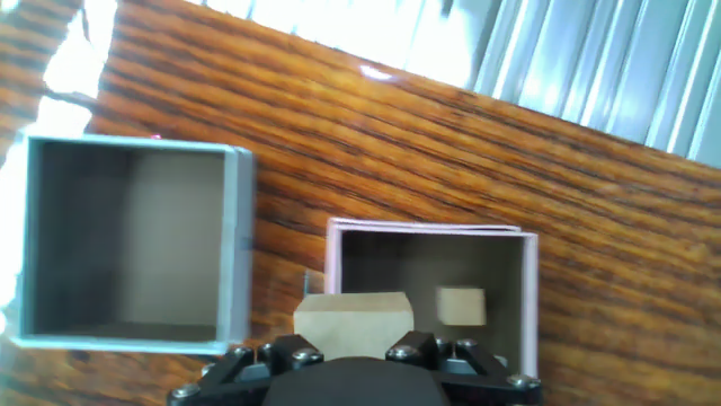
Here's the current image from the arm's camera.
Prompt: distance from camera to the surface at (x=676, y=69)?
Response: The surface at (x=676, y=69) sits about 44.1 cm away.

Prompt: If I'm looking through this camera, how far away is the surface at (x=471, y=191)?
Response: 43.1 cm.

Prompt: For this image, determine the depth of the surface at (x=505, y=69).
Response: Estimated at 43.7 cm.

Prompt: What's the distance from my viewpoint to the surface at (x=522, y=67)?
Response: Depth: 43.7 cm.

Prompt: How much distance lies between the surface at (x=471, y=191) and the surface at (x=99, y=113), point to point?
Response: About 31.6 cm apart.

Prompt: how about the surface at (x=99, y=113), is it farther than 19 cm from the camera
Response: Yes.

